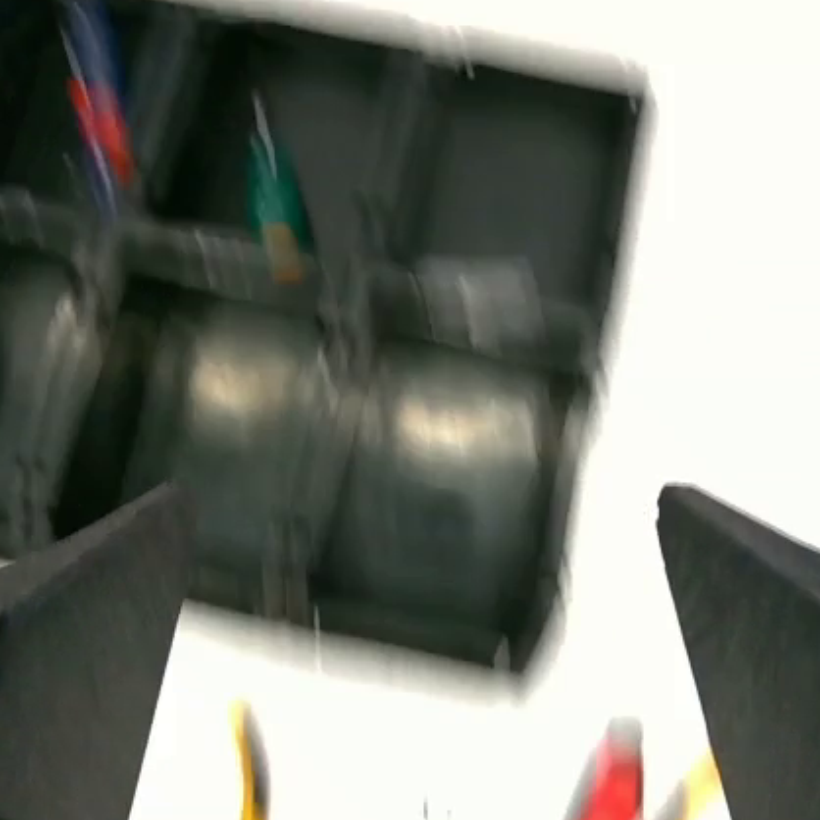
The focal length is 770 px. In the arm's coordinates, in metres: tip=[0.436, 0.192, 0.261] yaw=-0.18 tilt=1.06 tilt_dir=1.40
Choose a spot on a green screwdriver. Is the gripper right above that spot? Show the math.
Green screwdriver: at (273, 203)
Spot straight below the gripper: (441, 535)
Offset right in the image: about -0.093 m
Offset up in the image: about 0.186 m
Image right, in the arm's axes = (cos(yaw), sin(yaw)) = (cos(-0.18), sin(-0.18)) = (0.984, -0.179)
Image up, in the arm's axes = (-sin(yaw), cos(yaw)) = (0.179, 0.984)
Move = offset right * image right + offset up * image up = -0.093 * (0.984, -0.179) + 0.186 * (0.179, 0.984) = (-0.058, 0.200) m
Target = tip + move = (0.436, 0.192) + (-0.058, 0.200) = (0.378, 0.392) m
Length of the move = sqrt((-0.058)^2 + 0.200^2) = 0.208 m
Lined up (within 0.02 m)? 0.208 >= 0.02, so no
